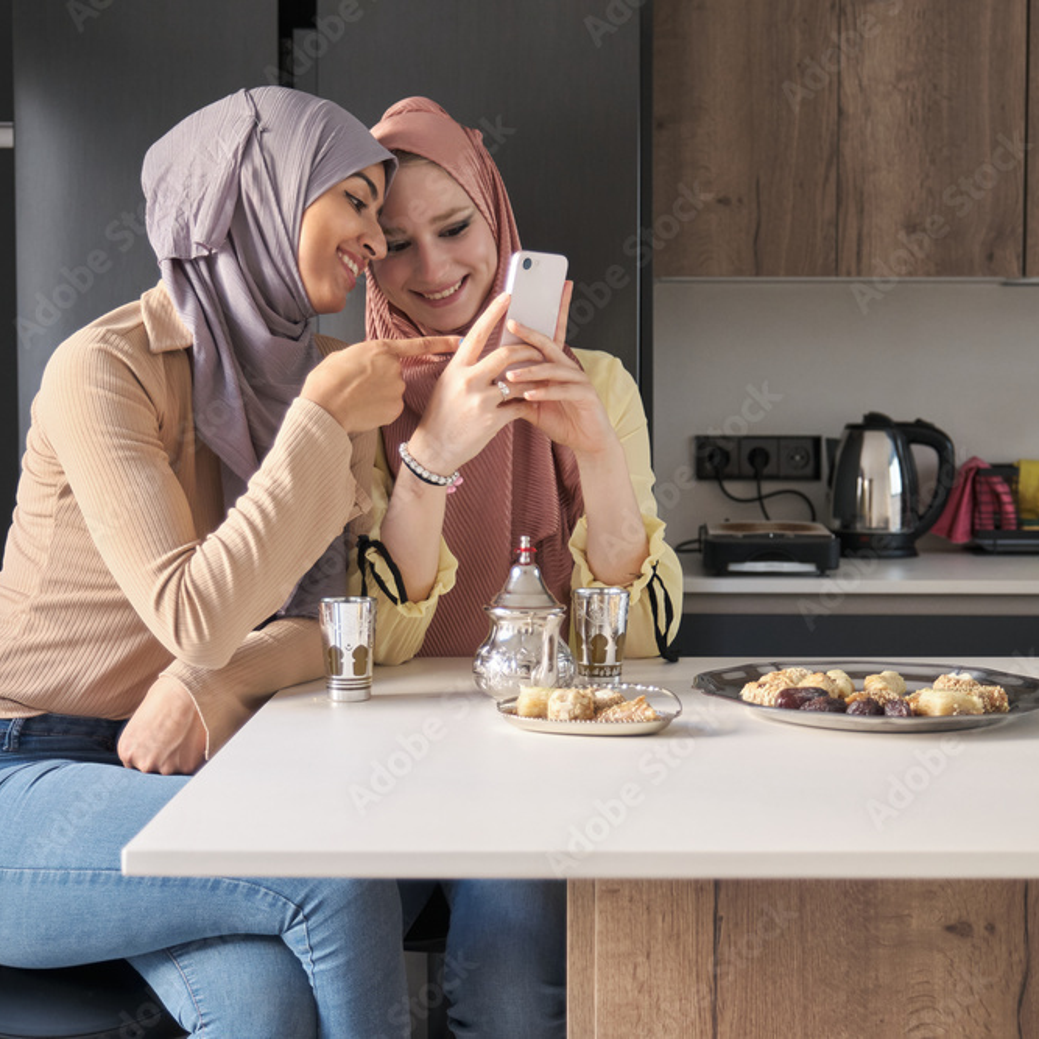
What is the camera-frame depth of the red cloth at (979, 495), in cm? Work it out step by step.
Opposite edges: (989, 464), (953, 543)
Actual span parallel to the image plane ≈ 18.4 cm
Apparent span = √((989 − 953)² + (543 − 464)²) = 87 px
Focal length ≈ 1320 px
Depth = focal length × actual span / apparent span = 1320 × 18.4 / 87 = 279.2 cm
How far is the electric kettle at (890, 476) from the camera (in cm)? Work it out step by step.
Opposite edges: (882, 413), (882, 557)
Actual span parallel to the image plane ≈ 29.0 cm
Apparent span = 557 − 413 = 144 px
Depth = focal length × actual span / apparent span = 1320 × 29.0 / 144 = 265.8 cm
